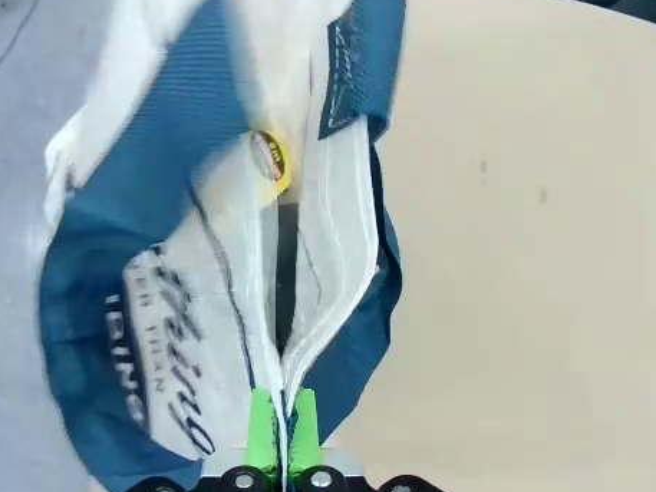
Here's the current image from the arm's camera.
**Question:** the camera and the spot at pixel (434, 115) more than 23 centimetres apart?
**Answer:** yep

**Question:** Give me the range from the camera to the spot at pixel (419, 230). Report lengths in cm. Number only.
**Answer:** 43.5

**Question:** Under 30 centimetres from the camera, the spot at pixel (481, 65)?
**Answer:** nope

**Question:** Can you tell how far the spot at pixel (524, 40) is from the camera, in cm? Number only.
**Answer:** 45.2

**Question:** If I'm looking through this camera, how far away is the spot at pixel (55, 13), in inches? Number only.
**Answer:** 50.3

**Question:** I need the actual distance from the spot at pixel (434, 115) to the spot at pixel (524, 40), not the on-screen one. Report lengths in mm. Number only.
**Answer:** 128

